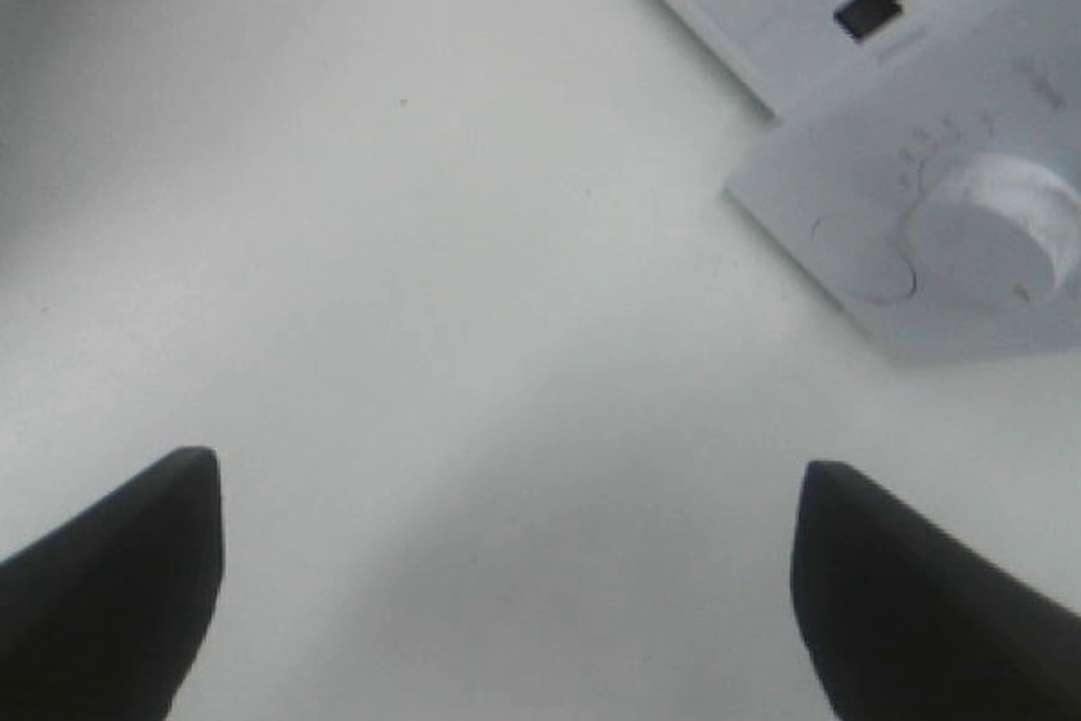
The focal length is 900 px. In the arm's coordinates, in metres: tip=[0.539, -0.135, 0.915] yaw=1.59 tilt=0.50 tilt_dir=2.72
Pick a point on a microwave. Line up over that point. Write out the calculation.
Microwave: pixel (908, 22)
Where the gripper would land: (385, 427)
Gap right in the picture: about 0.106 m
Gap up in the picture: about 0.099 m
Picture right, in the arm's axes = (cos(yaw), sin(yaw)) = (cos(1.59), sin(1.59)) = (-0.019, 1.000)
Picture up, in the arm's axes = (-sin(yaw), cos(yaw)) = (-1.000, -0.019)
Move = gap right * picture right + gap up * picture up = 0.106 * (-0.019, 1.000) + 0.099 * (-1.000, -0.019) = (-0.101, 0.104) m
Target = tip + move = (0.539, -0.135) + (-0.101, 0.104) = (0.438, -0.031) m
Distance to move = sqrt((-0.101)^2 + 0.104^2) = 0.145 m
Lined up before moving (within 0.02 m)? 0.145 >= 0.02, so no
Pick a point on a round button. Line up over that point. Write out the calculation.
Round button: pixel (1000, 230)
Where the gripper would land: (385, 427)
Gap right in the picture: about 0.126 m
Gap up in the picture: about 0.052 m
Picture right, in the arm's axes = (cos(yaw), sin(yaw)) = (cos(1.59), sin(1.59)) = (-0.019, 1.000)
Picture up, in the arm's axes = (-sin(yaw), cos(yaw)) = (-1.000, -0.019)
Move = gap right * picture right + gap up * picture up = 0.126 * (-0.019, 1.000) + 0.052 * (-1.000, -0.019) = (-0.054, 0.125) m
Target = tip + move = (0.539, -0.135) + (-0.054, 0.125) = (0.485, -0.010) m
Distance to move = sqrt((-0.054)^2 + 0.125^2) = 0.136 m
Lined up before moving (within 0.02 m)? 0.136 >= 0.02, so no
